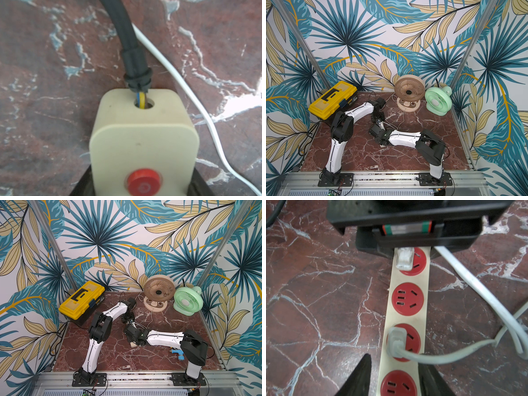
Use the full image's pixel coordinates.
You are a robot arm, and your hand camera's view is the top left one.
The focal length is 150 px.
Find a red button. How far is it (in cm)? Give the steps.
Location: (143, 182)
Edge pixels: (126, 184), (161, 182)
Span in pixels = sqrt((161 - 126)**2 + (184 - 182)**2) = 35 px
True span ~ 1.5 cm
Distance = focal length * true span / span in pixels = 150 * 1.5 / 35 = 6.4 cm
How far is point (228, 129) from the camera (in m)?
0.103
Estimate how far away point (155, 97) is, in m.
0.076
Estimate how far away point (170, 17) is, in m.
0.072
